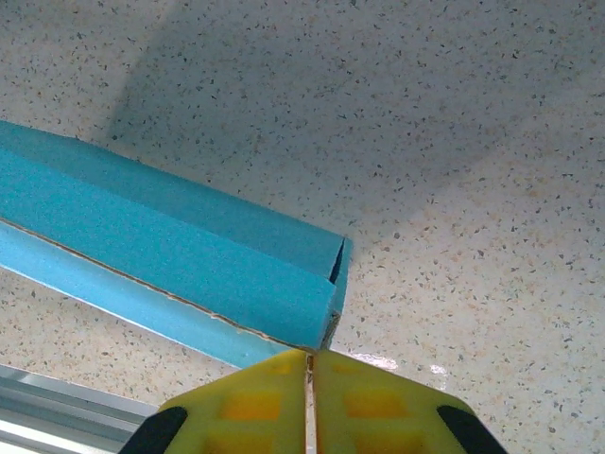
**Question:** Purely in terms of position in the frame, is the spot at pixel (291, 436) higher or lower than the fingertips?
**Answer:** Lower.

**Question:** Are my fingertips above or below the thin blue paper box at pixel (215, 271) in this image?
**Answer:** Below.

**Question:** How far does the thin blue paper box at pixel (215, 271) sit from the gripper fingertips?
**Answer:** 0.040 m.

